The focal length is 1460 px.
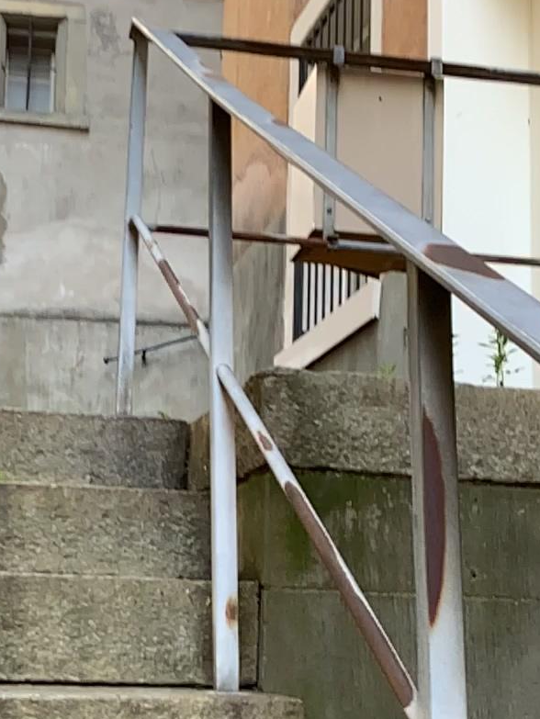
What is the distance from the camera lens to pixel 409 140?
3431mm

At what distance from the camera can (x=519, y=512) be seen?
241 cm

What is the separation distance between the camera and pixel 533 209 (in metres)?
4.93

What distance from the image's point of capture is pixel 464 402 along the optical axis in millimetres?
2424

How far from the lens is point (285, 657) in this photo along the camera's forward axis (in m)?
2.27

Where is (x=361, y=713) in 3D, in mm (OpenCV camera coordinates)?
(145, 561, 2301)

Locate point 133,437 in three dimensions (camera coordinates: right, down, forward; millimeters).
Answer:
(-264, 151, 2831)

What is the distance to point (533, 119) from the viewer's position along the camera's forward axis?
198 inches

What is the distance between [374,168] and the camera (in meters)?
3.54

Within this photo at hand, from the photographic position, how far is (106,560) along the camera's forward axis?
2435 mm

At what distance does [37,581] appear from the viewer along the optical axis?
233 centimetres
